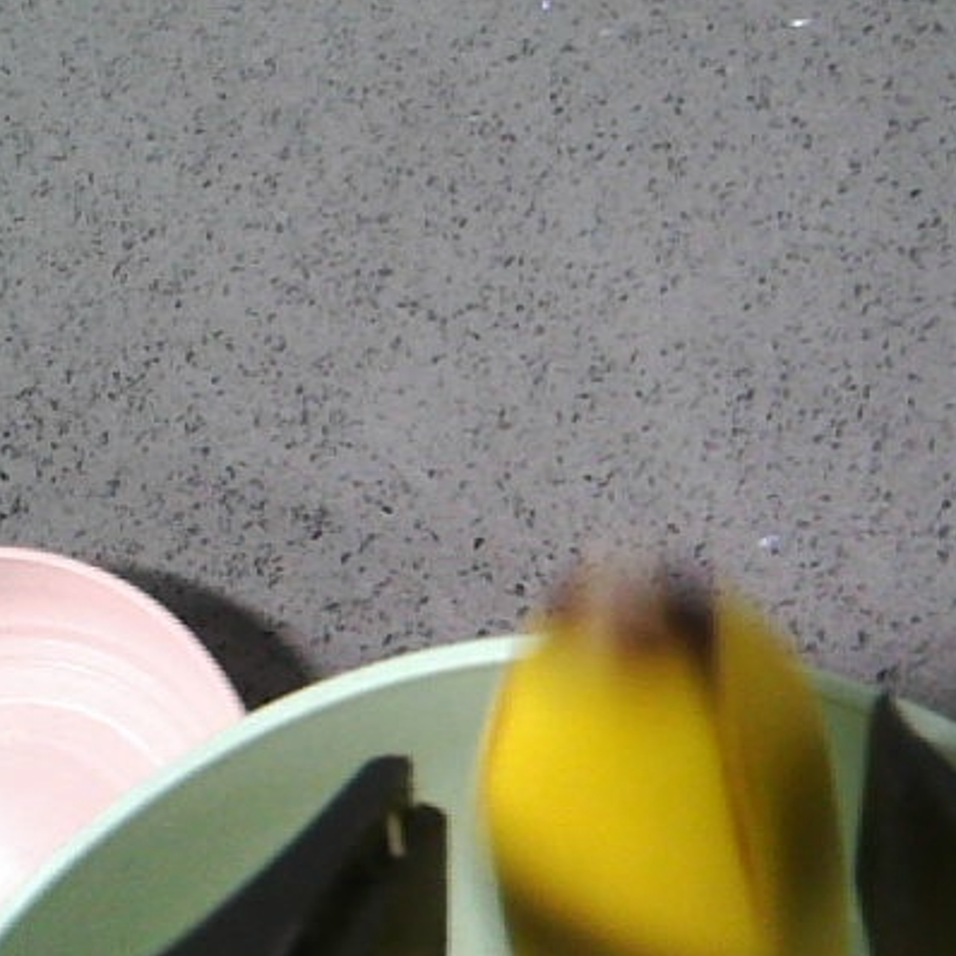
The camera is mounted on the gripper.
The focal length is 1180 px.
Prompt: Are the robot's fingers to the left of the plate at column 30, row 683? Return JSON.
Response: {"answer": false}

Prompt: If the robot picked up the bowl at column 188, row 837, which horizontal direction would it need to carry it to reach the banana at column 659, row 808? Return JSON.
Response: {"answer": "right"}

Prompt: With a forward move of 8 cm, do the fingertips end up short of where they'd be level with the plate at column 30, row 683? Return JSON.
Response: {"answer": true}

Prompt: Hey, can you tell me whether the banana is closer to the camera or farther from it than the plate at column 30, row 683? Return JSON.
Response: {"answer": "closer"}

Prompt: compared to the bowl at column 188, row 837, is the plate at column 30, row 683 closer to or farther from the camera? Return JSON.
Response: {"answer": "farther"}

